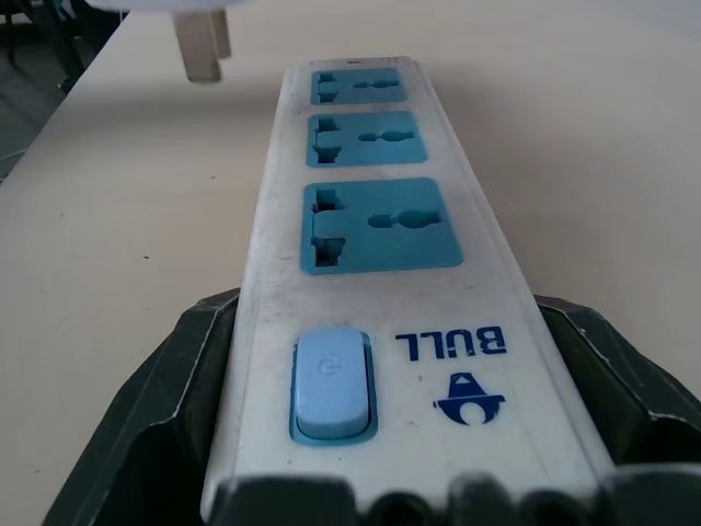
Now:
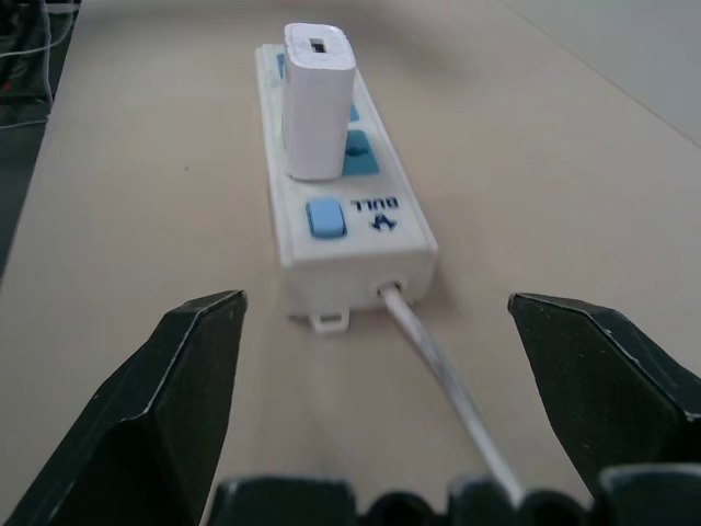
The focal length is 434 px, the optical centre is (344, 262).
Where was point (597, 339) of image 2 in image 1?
on the gripper
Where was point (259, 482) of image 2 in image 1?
on the gripper
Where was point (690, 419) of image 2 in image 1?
on the gripper
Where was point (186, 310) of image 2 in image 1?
on the gripper
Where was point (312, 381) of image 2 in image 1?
out of view
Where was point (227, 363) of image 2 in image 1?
on the gripper
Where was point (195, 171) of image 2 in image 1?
[198, 245]
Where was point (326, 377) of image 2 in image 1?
out of view
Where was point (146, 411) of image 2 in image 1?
on the gripper
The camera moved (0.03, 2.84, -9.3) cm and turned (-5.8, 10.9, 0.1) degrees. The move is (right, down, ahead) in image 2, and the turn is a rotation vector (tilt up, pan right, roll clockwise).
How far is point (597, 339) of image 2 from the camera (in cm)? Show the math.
Match in image 1: it moves with the camera, so can't triangulate
Depth by eye ≈ 7.2 cm
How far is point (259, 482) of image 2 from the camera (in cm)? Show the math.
Match in image 1: it moves with the camera, so can't triangulate
Depth by eye ≈ 5.1 cm
